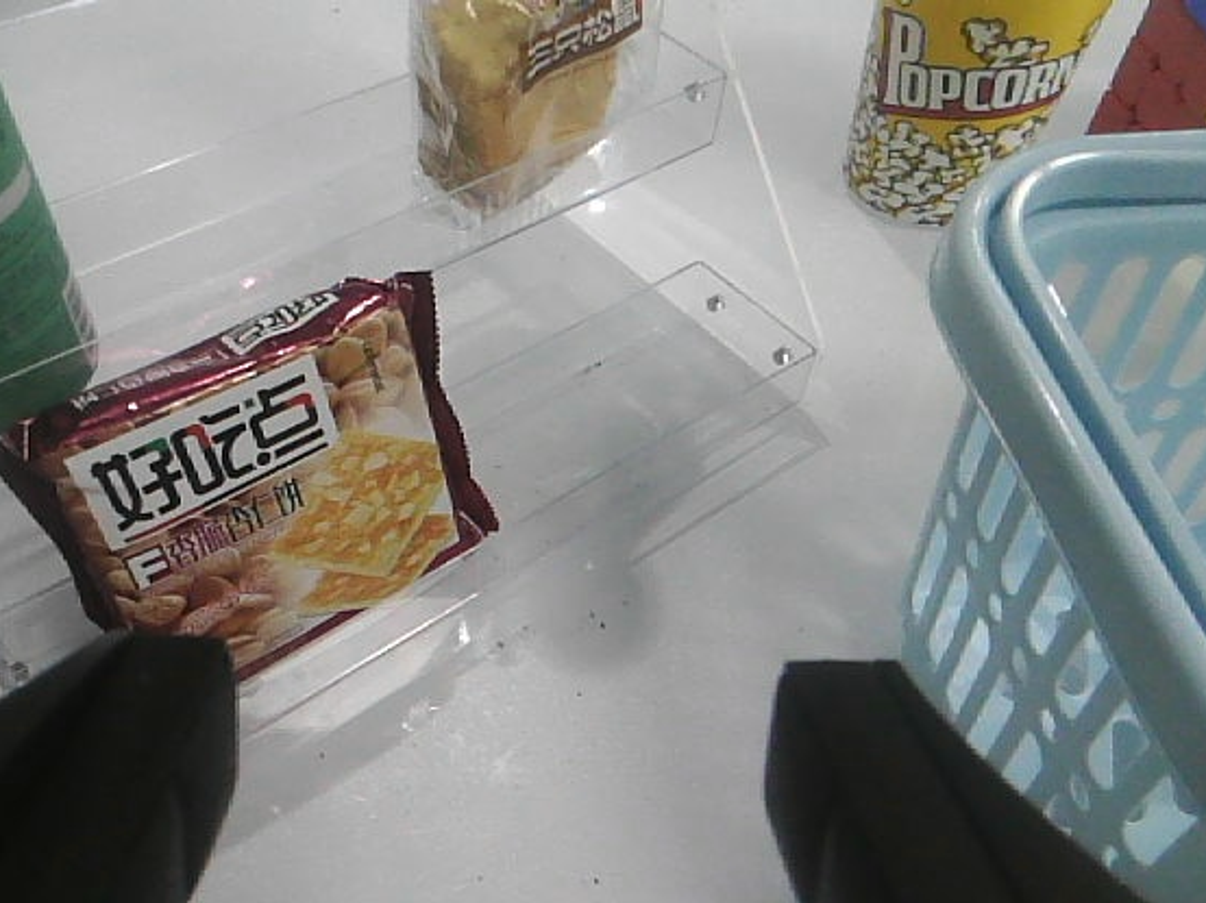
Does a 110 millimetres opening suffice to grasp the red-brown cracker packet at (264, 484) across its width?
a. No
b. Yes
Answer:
a
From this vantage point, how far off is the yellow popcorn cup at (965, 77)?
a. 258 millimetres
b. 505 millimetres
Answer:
b
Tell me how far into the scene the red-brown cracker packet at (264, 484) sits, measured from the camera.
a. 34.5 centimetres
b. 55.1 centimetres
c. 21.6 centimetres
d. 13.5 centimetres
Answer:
a
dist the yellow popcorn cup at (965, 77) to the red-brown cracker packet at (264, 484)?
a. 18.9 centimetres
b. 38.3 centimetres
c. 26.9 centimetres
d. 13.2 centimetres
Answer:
b
